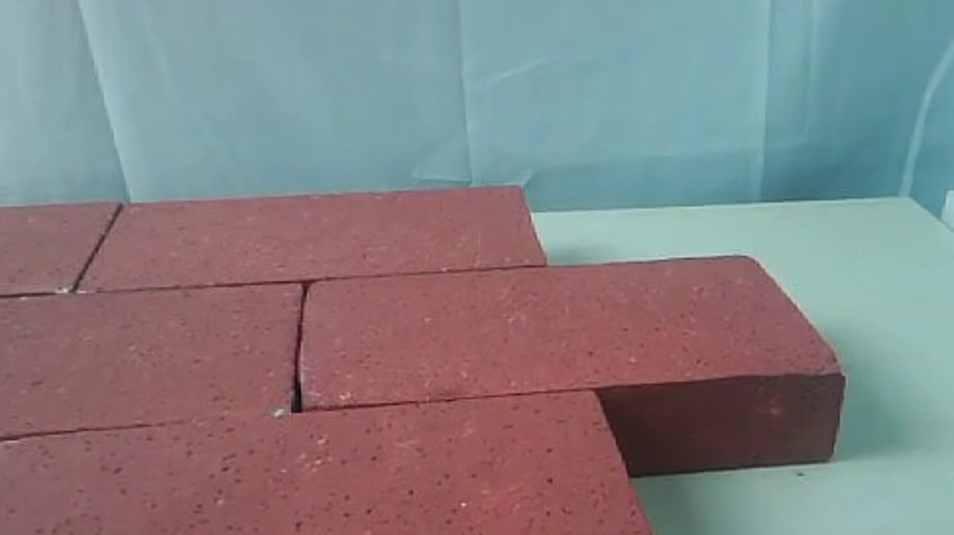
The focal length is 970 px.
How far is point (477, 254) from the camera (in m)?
0.515
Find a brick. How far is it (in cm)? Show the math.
Location: (715, 376)
Endpoints: (302, 389), (835, 356)
Span in the image = sqrt((835 - 302)^2 + (389 - 356)^2) = 534 px
True span: about 22.9 cm
Distance = focal length * true span / span in the image = 970 * 22.9 / 534 = 41.6 cm
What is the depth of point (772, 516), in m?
0.410
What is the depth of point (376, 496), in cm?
34.3
